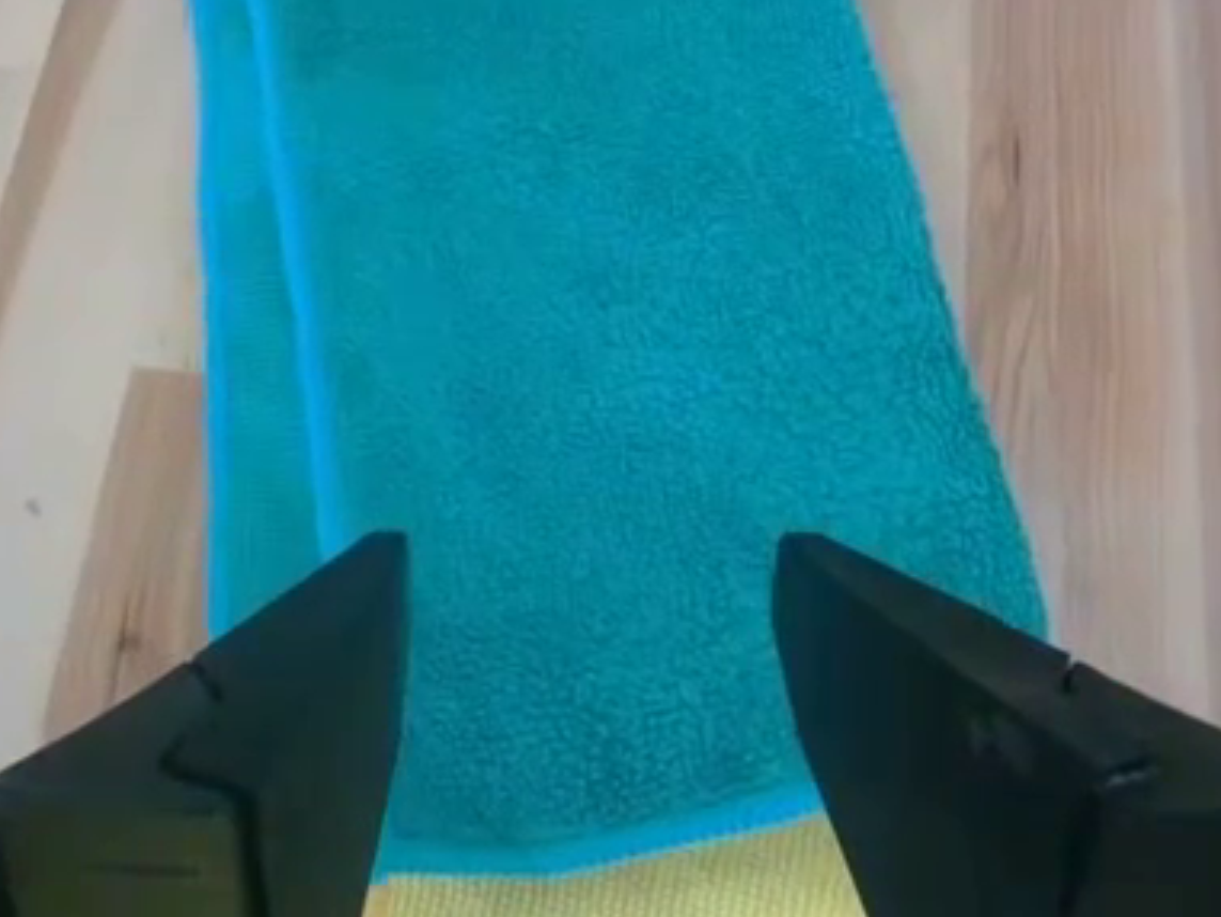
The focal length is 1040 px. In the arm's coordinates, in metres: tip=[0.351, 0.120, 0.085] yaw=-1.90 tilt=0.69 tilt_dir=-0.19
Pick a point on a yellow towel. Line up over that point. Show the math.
Yellow towel: pixel (741, 899)
Spot straight below the gripper: (609, 644)
Gap right in the picture ≈ 0.022 m
Gap up in the picture ≈ -0.044 m
Picture right, in the arm's axes = (cos(yaw), sin(yaw)) = (cos(-1.90), sin(-1.90)) = (-0.323, -0.946)
Picture up, in the arm's axes = (-sin(yaw), cos(yaw)) = (0.946, -0.323)
Move = gap right * picture right + gap up * picture up = 0.022 * (-0.323, -0.946) + (-0.044) * (0.946, -0.323) = (-0.049, -0.007) m
Target = tip + move = (0.351, 0.120) + (-0.049, -0.007) = (0.302, 0.113) m
Distance to move = sqrt((-0.049)^2 + (-0.007)^2) = 0.049 m
Lined up before moving (within 0.02 m)? 0.049 >= 0.02, so no
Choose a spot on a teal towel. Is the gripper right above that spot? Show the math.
Teal towel: pixel (588, 357)
Spot straight below the gripper: (609, 644)
Gap right in the picture ≈ -0.003 m
Gap up in the picture ≈ 0.058 m
Picture right, in the arm's axes = (cos(yaw), sin(yaw)) = (cos(-1.90), sin(-1.90)) = (-0.323, -0.946)
Picture up, in the arm's axes = (-sin(yaw), cos(yaw)) = (0.946, -0.323)
Move = gap right * picture right + gap up * picture up = -0.003 * (-0.323, -0.946) + 0.058 * (0.946, -0.323) = (0.056, -0.016) m
Target = tip + move = (0.351, 0.120) + (0.056, -0.016) = (0.407, 0.104) m
Distance to move = sqrt(0.056^2 + (-0.016)^2) = 0.058 m
Lined up (within 0.02 m)? 0.058 >= 0.02, so no
